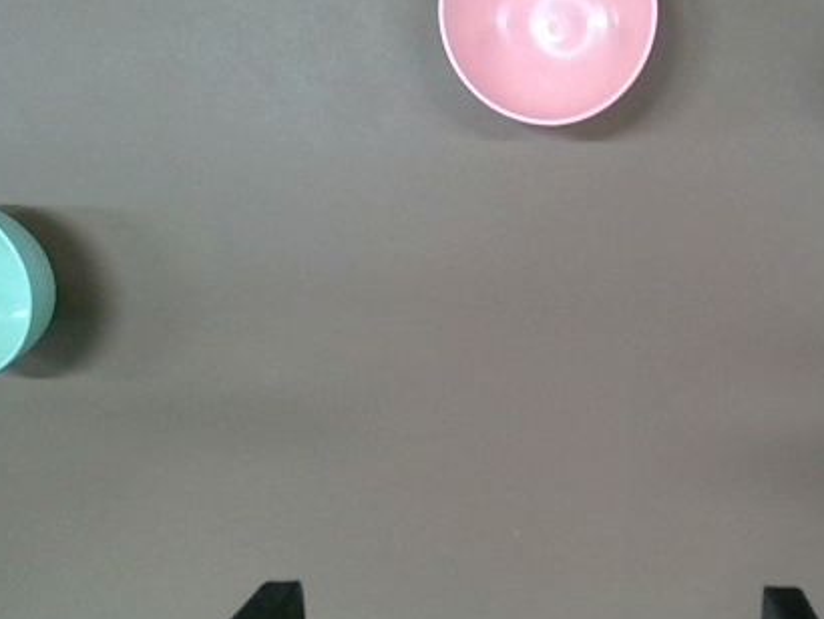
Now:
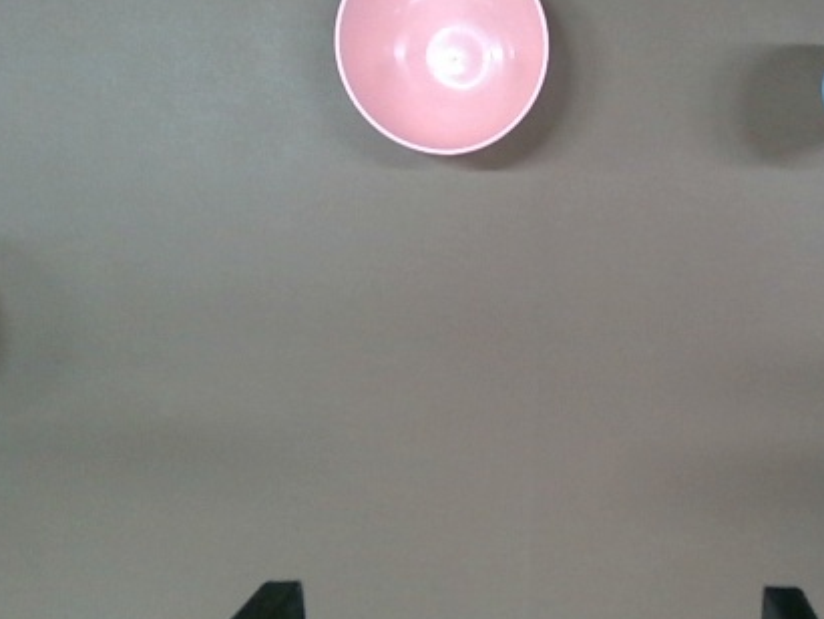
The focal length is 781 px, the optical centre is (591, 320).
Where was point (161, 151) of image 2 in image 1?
[265, 124]
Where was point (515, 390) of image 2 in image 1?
[613, 366]
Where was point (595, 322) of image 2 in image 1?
[697, 297]
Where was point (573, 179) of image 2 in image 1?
[677, 150]
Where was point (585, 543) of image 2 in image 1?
[681, 521]
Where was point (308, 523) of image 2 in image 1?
[406, 493]
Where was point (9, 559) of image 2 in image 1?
[125, 519]
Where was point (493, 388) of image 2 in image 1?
[591, 363]
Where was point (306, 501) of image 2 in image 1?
[404, 472]
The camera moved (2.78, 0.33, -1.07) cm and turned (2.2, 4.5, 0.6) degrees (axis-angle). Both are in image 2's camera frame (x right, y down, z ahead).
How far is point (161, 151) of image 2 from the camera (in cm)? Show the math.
Match in image 1: (265, 124)
Lens distortion: small
With the camera's turn undone = (265, 124) rotated by (-2.2, -4.5, -0.6) degrees = (192, 153)
Shift in x = 192 - 161 = 31 px
Pixels from centre = 192 - 591 = -399 px
Depth = (focal length * move right - pixels from centre * move ahead) / shift = (781 * 2.78 - (-399) * (-1.07)) / 31 = (2171.18 - 426.93) / 31 = 1744.25 / 31 = 56.3 cm
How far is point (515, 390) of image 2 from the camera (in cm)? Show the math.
Match in image 1: (613, 366)
Lens distortion: small
With the camera's turn undone = (613, 366) rotated by (-2.2, -4.5, -0.6) degrees = (552, 396)
Shift in x = 552 - 515 = 37 px
Pixels from centre = 552 - 591 = -39 px
Depth = (focal length * move right - pixels from centre * move ahead) / shift = (781 * 2.78 - (-39) * (-1.07)) / 37 = (2171.18 - 41.73) / 37 = 2129.45 / 37 = 57.6 cm
